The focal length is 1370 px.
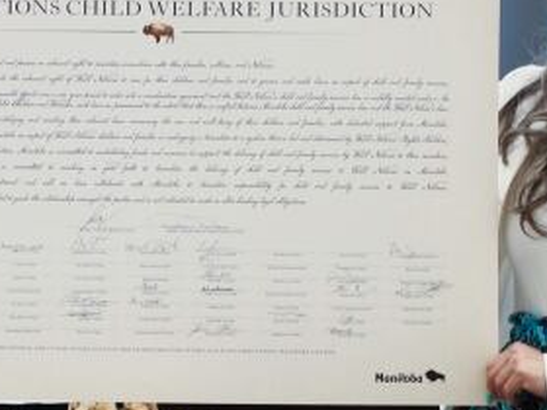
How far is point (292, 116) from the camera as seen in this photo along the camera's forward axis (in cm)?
188

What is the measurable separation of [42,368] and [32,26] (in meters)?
0.47

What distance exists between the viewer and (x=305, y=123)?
1.88 meters

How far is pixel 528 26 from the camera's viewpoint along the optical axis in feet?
16.9

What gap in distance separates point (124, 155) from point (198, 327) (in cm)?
26

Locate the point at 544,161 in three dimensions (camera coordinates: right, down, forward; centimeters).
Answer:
(35, -6, 185)

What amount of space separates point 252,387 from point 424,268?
0.28 metres

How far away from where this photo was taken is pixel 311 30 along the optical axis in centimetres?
189

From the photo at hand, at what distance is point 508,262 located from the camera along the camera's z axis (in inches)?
75.5

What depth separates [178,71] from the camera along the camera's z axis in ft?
6.15

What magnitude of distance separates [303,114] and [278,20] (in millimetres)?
135

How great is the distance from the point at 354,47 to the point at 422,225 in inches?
10.2

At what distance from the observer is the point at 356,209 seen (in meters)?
1.88

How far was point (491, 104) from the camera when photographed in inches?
74.1

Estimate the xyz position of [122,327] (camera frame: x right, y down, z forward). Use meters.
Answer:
(-0.21, 0.17, 1.87)

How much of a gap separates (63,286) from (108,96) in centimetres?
27

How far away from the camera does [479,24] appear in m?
1.89

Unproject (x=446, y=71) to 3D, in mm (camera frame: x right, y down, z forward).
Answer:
(233, -182, 1889)
